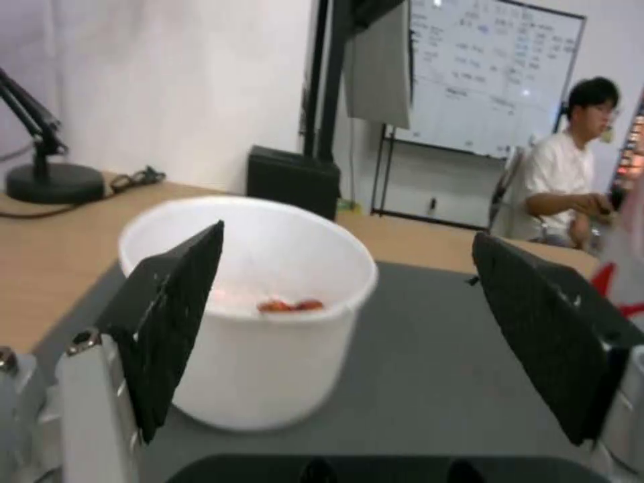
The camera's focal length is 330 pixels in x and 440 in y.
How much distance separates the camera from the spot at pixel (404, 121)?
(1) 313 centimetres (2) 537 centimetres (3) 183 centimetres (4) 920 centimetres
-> (3)
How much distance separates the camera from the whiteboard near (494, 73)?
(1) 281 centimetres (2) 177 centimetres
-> (1)
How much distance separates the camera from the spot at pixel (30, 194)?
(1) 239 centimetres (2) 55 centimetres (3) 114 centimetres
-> (2)
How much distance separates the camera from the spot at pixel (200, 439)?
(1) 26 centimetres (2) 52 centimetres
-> (1)
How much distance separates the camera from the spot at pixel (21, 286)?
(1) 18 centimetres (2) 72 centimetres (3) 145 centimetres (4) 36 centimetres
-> (4)
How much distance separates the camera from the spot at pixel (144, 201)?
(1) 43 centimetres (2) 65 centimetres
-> (2)
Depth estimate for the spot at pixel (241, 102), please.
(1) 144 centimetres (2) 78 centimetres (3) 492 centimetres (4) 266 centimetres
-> (2)
